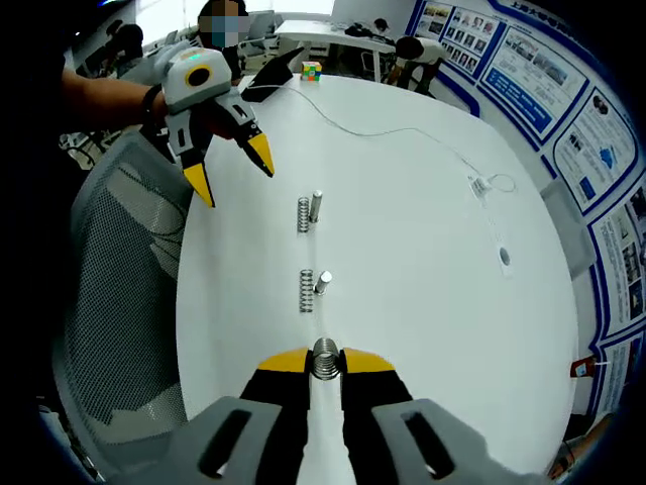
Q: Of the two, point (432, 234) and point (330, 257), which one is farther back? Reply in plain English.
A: Point (432, 234) is the farther one.
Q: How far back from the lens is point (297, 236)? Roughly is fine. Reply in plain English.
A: Around 0.29 m.
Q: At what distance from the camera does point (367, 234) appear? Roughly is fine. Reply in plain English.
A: 0.30 m from the camera.
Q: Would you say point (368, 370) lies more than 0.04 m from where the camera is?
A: yes
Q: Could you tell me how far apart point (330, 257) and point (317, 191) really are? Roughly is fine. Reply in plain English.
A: They're about 0.09 m apart.
